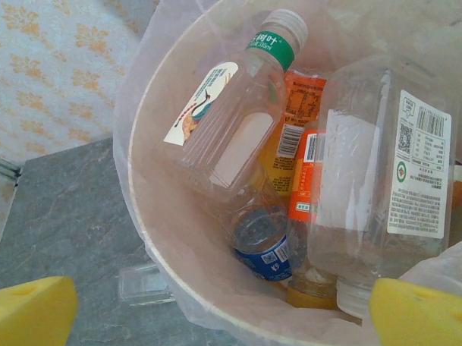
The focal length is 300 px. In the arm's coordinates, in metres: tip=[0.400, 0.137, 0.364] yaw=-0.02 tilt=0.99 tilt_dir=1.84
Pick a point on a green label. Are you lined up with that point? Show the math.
Green label: at (270, 42)
Spot straight below the gripper: (276, 305)
Error right in the image ≈ 0.012 m, after correcting for the viewing angle (in raw pixels, the point is left of the landing spot)
Error up in the image ≈ 0.190 m
Image right, in the arm's axes = (cos(yaw), sin(yaw)) = (cos(-0.02), sin(-0.02)) = (1.000, -0.020)
Image up, in the arm's axes = (-sin(yaw), cos(yaw)) = (0.020, 1.000)
Move = error right × image right + error up × image up = 0.012 × (1.000, -0.020) + 0.190 × (0.020, 1.000) = (0.016, 0.190) m
Target = tip + move = (0.400, 0.137) + (0.016, 0.190) = (0.416, 0.327) m
Distance to move = √(0.016² + 0.190²) = 0.191 m
Lined up (within 0.02 m)? 0.191 ≥ 0.02, so no
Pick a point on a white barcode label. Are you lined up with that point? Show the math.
White barcode label: at (290, 132)
Spot straight below the gripper: (276, 305)
Error right in the image ≈ 0.008 m
Error up in the image ≈ 0.159 m
Image right, in the arm's axes = (cos(yaw), sin(yaw)) = (cos(-0.02), sin(-0.02)) = (1.000, -0.020)
Image up, in the arm's axes = (-sin(yaw), cos(yaw)) = (0.020, 1.000)
Move = error right × image right + error up × image up = 0.008 × (1.000, -0.020) + 0.159 × (0.020, 1.000) = (0.011, 0.159) m
Target = tip + move = (0.400, 0.137) + (0.011, 0.159) = (0.411, 0.296) m
Distance to move = √(0.011² + 0.159²) = 0.159 m
Lined up (within 0.02 m)? 0.159 ≥ 0.02, so no
